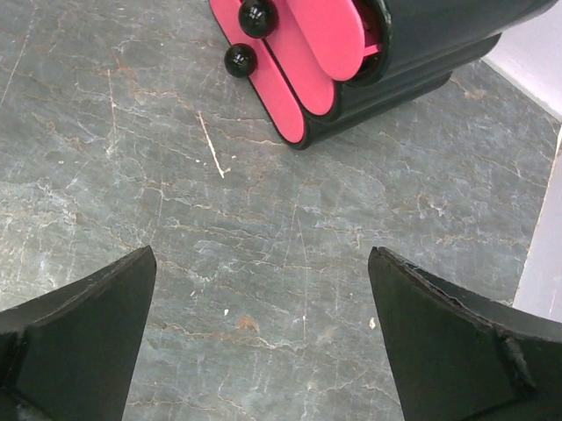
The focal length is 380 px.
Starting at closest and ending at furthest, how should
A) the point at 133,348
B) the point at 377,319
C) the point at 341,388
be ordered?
the point at 133,348, the point at 341,388, the point at 377,319

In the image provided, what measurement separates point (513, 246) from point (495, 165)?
9.9cm

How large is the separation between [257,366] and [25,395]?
0.28 metres

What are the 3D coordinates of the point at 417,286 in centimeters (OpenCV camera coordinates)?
(3.7, 2.1, 10.4)

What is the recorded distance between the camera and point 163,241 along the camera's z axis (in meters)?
0.32

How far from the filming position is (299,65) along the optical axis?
0.968 feet

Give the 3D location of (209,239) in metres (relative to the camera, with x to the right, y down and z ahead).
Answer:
(-0.064, 0.026, 0.337)

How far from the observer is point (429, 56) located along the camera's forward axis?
257 millimetres

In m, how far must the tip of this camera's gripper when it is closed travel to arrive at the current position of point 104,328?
0.07

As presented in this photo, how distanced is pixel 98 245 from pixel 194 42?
0.22 m

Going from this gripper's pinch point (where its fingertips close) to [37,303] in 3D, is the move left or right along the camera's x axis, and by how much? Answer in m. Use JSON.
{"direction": "left", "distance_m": 0.051}

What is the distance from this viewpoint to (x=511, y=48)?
1.639 ft

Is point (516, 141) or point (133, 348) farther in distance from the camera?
point (516, 141)

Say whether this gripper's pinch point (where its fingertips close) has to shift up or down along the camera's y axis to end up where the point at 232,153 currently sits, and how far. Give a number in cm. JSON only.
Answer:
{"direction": "up", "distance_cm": 7.2}

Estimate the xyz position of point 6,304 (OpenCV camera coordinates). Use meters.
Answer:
(-0.207, 0.071, 0.276)

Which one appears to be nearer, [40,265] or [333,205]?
[40,265]

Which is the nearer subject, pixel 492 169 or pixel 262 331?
pixel 262 331

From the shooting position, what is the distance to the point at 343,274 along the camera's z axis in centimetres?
37.2

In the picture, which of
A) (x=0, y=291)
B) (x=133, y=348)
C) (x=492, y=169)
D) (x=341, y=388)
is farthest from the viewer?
(x=492, y=169)

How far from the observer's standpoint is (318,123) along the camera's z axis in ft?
1.03

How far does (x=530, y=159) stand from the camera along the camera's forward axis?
0.49 metres

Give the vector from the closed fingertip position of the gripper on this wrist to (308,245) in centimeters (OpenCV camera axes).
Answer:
(3.4, 1.6, 21.7)

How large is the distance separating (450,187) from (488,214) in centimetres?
5.8

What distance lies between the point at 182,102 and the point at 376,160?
210 millimetres

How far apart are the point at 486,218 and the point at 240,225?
290mm

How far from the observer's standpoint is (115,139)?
329mm

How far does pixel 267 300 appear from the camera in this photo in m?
0.34
